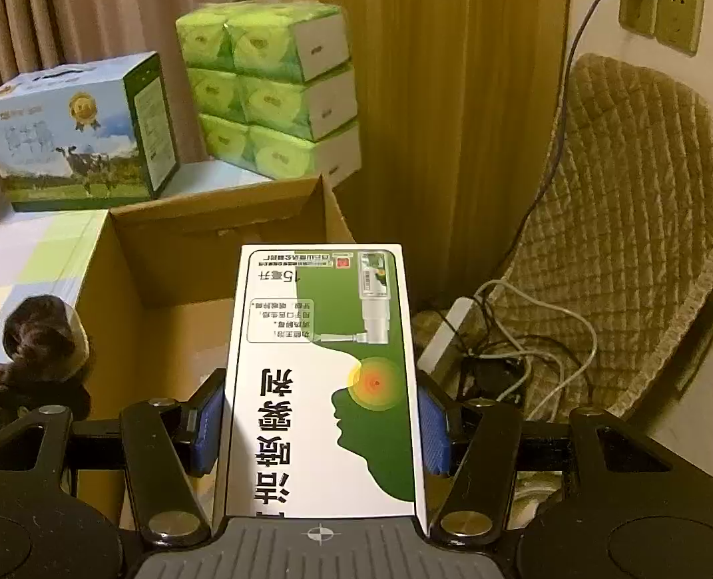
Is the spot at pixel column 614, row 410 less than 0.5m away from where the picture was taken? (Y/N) N
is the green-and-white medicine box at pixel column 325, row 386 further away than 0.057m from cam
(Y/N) Y
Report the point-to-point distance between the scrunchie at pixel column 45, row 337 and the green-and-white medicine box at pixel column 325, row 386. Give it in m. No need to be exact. 0.12m
